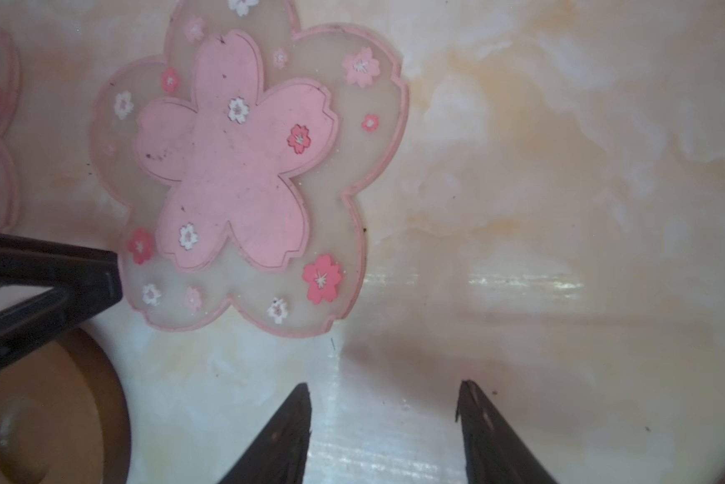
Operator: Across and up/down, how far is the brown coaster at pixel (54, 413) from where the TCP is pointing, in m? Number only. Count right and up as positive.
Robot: (-0.151, -0.038)
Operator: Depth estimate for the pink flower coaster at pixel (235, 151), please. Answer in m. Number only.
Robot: 0.124
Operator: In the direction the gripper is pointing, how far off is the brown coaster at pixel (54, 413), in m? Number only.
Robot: 0.021
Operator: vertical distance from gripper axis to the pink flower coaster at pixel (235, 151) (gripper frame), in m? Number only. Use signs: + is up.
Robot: 0.064
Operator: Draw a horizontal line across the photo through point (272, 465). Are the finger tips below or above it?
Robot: above
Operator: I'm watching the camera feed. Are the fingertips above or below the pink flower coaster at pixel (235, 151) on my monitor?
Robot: below
